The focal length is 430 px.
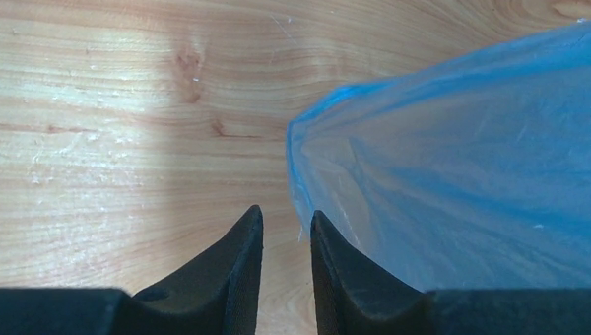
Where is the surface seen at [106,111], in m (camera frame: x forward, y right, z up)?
(0.199, -0.090, 0.026)

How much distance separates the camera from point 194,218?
0.213m

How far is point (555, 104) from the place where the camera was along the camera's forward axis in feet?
0.871

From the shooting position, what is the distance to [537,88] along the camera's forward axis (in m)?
0.264

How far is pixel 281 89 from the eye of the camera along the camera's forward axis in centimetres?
22.5

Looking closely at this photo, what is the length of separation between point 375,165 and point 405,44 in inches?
2.88

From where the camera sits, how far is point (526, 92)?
0.262 m

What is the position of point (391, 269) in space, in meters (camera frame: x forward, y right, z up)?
(0.240, 0.054, -0.057)

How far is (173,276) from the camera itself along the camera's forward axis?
0.089 m

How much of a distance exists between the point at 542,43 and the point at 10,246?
12.62 inches

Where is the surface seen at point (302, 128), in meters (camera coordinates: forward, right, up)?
(0.230, 0.004, 0.021)

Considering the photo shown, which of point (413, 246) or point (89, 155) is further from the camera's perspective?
point (413, 246)

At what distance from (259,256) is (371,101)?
14.4 centimetres

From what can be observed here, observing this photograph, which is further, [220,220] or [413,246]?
[413,246]

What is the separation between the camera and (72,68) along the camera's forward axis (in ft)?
0.636

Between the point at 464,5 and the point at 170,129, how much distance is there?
19.0cm

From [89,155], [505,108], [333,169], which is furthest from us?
[505,108]

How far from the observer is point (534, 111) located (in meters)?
0.261

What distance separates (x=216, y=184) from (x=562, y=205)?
8.19 inches

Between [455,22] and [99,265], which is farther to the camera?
[455,22]

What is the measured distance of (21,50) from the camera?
18.7 centimetres

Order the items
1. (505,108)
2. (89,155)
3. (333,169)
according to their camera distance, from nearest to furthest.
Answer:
(89,155) < (333,169) < (505,108)

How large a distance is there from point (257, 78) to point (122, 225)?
0.326 feet
